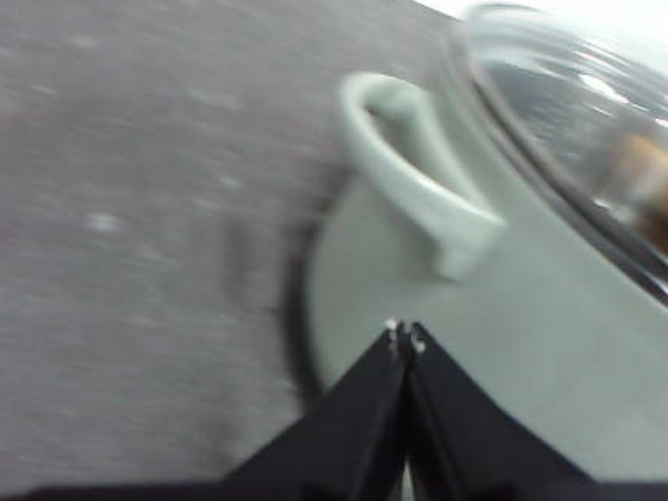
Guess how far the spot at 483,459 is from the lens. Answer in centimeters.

roughly 8.3 cm

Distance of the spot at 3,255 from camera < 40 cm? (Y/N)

Y

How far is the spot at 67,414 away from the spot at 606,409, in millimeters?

roughly 166 mm

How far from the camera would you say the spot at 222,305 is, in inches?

roughly 12.0 in

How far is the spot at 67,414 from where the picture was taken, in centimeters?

roughly 24.0 cm

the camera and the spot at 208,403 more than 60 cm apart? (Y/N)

N

